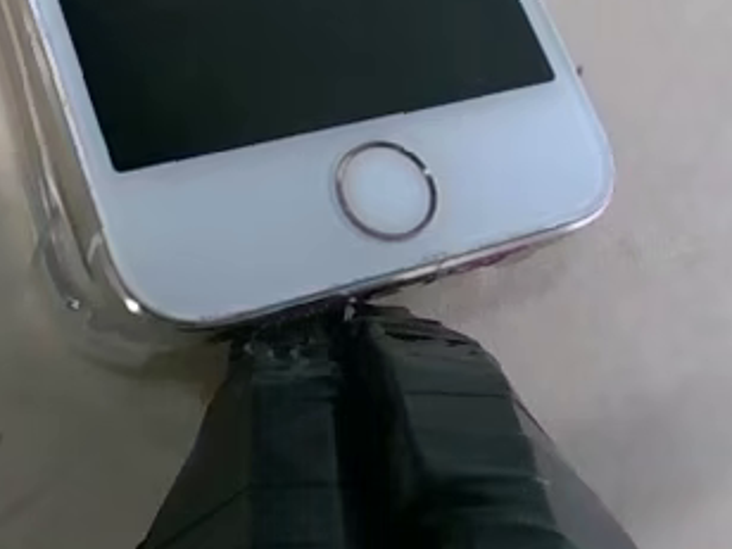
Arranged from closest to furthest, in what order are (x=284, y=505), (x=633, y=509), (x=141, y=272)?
(x=284, y=505) → (x=141, y=272) → (x=633, y=509)

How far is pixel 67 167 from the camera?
0.087 meters

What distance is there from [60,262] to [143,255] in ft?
0.038

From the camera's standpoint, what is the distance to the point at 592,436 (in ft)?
0.376

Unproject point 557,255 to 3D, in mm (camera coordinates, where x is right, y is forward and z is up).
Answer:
(23, 119, 2)

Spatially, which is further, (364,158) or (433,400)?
(364,158)

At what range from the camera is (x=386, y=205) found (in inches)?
3.82

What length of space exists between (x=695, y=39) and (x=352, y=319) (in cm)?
8.1

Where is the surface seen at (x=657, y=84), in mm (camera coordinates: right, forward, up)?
(40, 135, 26)

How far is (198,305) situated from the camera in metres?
0.086

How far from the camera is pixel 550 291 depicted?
0.117 m

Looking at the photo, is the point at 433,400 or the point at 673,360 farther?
the point at 673,360

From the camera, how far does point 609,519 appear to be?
69mm

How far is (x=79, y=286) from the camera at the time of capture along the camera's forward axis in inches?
3.55

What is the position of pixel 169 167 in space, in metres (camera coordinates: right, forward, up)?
(-0.019, 0.088, 0.010)

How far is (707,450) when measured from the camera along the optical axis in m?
0.121

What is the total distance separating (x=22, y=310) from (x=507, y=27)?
64 millimetres

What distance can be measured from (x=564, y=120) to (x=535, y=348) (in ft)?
0.088

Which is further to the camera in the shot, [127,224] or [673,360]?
[673,360]

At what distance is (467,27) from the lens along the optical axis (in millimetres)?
109

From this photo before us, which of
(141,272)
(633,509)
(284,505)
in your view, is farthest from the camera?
(633,509)

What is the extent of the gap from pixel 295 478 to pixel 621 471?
6.1 cm

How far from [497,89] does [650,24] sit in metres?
0.041
